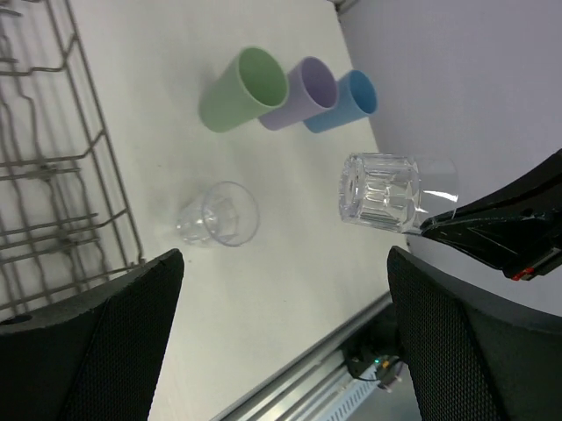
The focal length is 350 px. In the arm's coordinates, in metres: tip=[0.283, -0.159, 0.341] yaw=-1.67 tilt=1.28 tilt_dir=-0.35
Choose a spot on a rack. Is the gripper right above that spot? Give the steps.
Rack: at (68, 234)
Where the gripper would land: (102, 296)
Error right in the picture ≈ -0.045 m
Error up in the picture ≈ 0.065 m
Picture right, in the arm's axes = (cos(yaw), sin(yaw)) = (cos(-1.67), sin(-1.67)) = (-0.099, -0.995)
Picture up, in the arm's axes = (-sin(yaw), cos(yaw)) = (0.995, -0.099)
Move = error right × picture right + error up × picture up = -0.045 × (-0.099, -0.995) + 0.065 × (0.995, -0.099) = (0.069, 0.038) m
Goal = tip + move = (0.283, -0.159) + (0.069, 0.038) = (0.352, -0.121) m
Distance to move = √(0.069² + 0.038²) = 0.079 m
Lined up (within 0.02 m)? 0.079 ≥ 0.02, so no
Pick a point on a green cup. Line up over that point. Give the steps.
Green cup: at (252, 100)
Where the gripper would land: (102, 296)
Error right in the picture ≈ 0.112 m
Error up in the picture ≈ 0.239 m
Picture right, in the arm's axes = (cos(yaw), sin(yaw)) = (cos(-1.67), sin(-1.67)) = (-0.099, -0.995)
Picture up, in the arm's axes = (-sin(yaw), cos(yaw)) = (0.995, -0.099)
Move = error right × picture right + error up × picture up = 0.112 × (-0.099, -0.995) + 0.239 × (0.995, -0.099) = (0.227, -0.135) m
Goal = tip + move = (0.283, -0.159) + (0.227, -0.135) = (0.510, -0.294) m
Distance to move = √(0.227² + (-0.135)²) = 0.264 m
Lined up already (within 0.02 m)? 0.264 ≥ 0.02, so no
